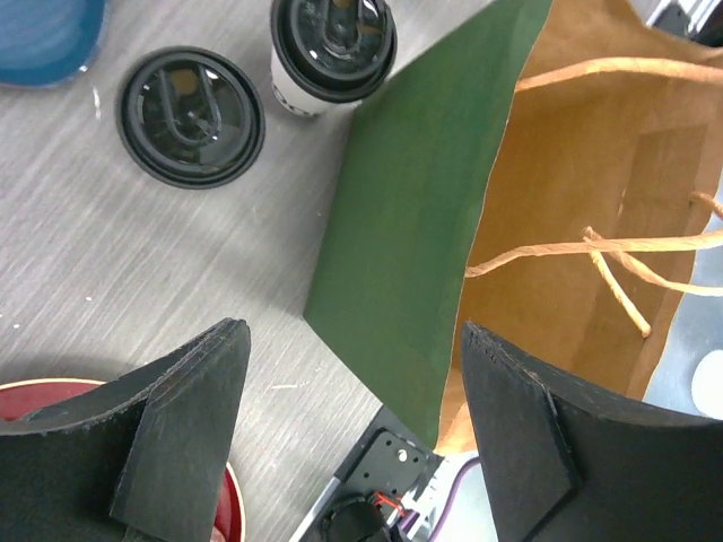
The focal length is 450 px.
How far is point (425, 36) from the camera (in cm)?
43.9
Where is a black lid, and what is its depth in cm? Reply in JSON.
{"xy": [192, 129], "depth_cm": 27.0}
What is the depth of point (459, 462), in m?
0.504
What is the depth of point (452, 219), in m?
0.185
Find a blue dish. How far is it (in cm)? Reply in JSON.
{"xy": [49, 36], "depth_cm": 33.0}
